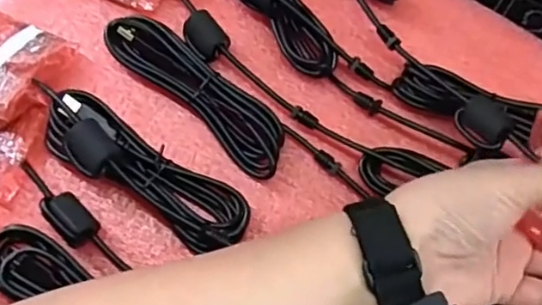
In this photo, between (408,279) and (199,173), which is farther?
(199,173)

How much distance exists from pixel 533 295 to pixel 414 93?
161mm

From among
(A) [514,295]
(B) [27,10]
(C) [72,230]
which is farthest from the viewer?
(B) [27,10]

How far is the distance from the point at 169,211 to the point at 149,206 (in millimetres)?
15

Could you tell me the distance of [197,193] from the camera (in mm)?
380

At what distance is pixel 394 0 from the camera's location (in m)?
0.44

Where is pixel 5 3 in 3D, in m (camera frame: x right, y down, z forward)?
(-0.191, -0.108, 0.437)

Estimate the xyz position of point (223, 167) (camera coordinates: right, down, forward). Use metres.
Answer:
(-0.031, 0.010, 0.400)

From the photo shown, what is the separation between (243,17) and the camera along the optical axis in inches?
17.37

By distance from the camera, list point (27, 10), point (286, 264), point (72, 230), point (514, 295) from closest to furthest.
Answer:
1. point (286, 264)
2. point (514, 295)
3. point (72, 230)
4. point (27, 10)

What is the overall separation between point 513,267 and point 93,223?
9.69 inches

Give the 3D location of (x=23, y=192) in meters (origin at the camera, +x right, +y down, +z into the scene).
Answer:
(-0.157, 0.025, 0.390)

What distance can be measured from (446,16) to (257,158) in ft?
0.64

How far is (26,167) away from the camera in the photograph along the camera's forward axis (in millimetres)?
387

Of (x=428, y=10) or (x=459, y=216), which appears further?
(x=428, y=10)

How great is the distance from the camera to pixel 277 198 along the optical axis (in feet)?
1.29

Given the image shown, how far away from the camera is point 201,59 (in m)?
0.41

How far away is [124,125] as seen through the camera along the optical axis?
0.40 m

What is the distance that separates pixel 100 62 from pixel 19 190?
101 mm

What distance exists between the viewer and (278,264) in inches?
10.71

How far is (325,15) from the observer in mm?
453

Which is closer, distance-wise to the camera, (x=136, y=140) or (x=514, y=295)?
(x=514, y=295)

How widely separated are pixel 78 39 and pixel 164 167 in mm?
121
